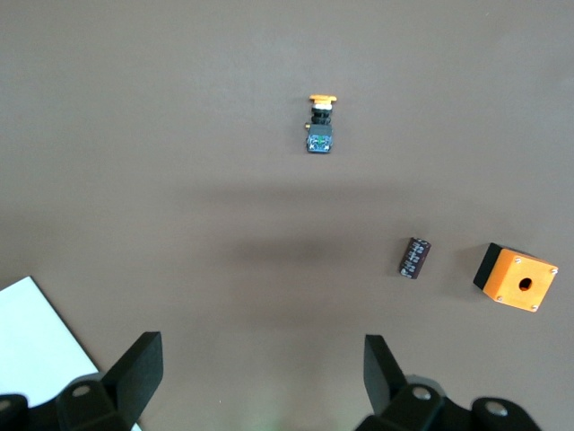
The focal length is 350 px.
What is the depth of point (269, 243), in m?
0.567
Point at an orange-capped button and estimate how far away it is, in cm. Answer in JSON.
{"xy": [320, 126], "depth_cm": 49.6}
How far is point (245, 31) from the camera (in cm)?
48.6
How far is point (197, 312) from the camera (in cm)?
59.7
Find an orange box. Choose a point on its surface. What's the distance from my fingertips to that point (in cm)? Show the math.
Where the fingertips would meet: pixel (266, 343), depth ≈ 16.4 cm
Orange box: pixel (516, 277), depth ≈ 52.4 cm
Forward = object depth - fingertip depth = 52.4 - 16.4 = 36.0 cm
Right of the fingertips ≈ 35.6 cm
Down from the fingertips ≈ 3.3 cm
Total distance = sqrt(forward^2 + right^2 + down^2) = sqrt(36.0^2 + 35.6^2 + 3.3^2) = 50.7 cm
